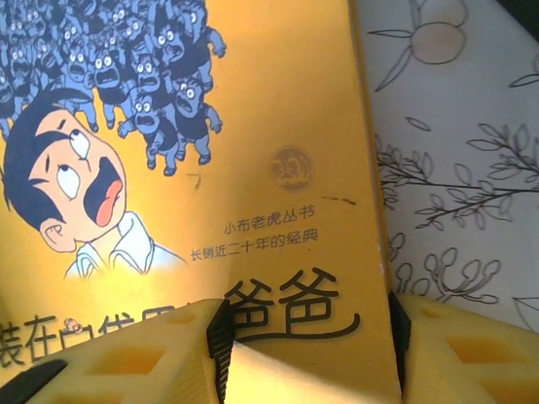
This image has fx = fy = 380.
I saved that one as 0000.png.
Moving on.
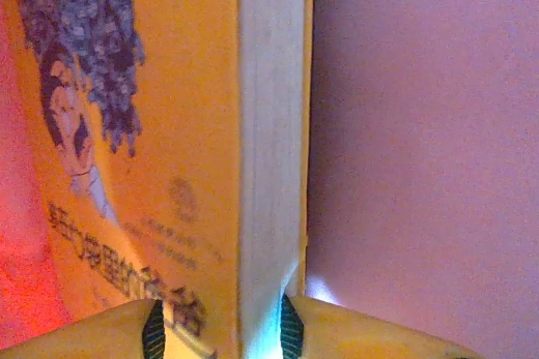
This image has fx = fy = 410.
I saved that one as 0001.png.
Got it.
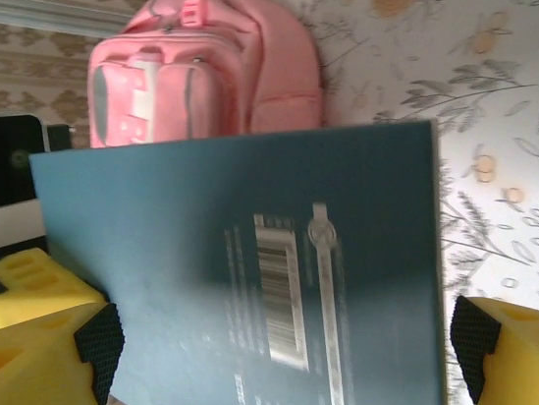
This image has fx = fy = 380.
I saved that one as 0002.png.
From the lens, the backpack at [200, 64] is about 34 cm away.
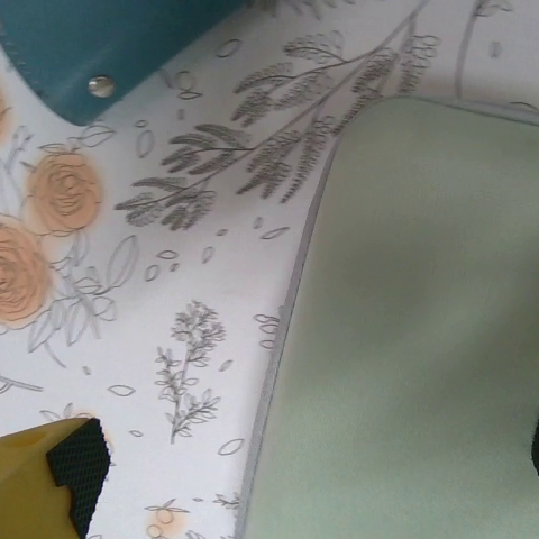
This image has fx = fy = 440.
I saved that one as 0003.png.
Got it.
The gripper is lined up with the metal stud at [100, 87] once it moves 6 cm to the left and 7 cm up.
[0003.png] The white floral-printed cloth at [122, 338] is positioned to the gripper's left.
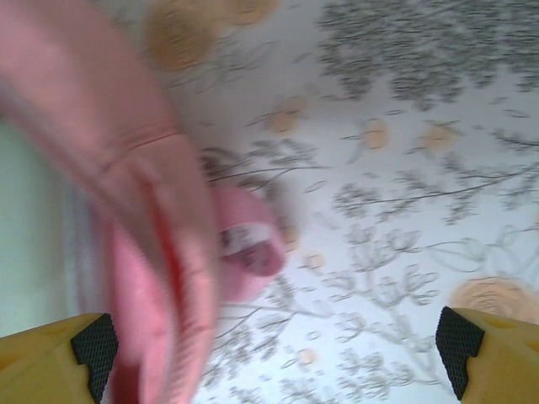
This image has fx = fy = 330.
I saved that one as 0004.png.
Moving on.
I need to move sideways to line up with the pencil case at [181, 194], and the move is 4 cm to the left.
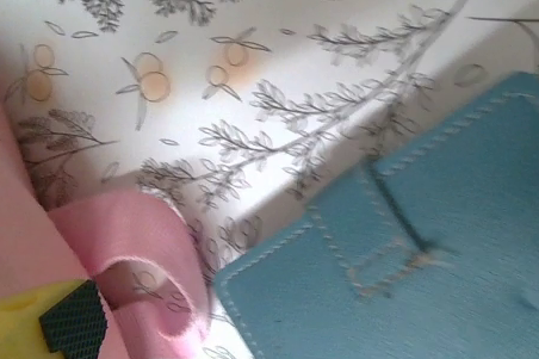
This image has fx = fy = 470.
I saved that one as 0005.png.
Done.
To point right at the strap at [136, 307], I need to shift 7 cm to the left and 6 cm down.
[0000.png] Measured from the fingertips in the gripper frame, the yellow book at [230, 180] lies 2 cm to the left, 3 cm up and 1 cm forward.
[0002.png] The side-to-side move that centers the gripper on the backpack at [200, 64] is 7 cm to the left.
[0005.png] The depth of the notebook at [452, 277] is 11 cm.
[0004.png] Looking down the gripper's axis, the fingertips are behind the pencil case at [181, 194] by 5 cm.
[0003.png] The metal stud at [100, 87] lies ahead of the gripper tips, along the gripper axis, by 6 cm.
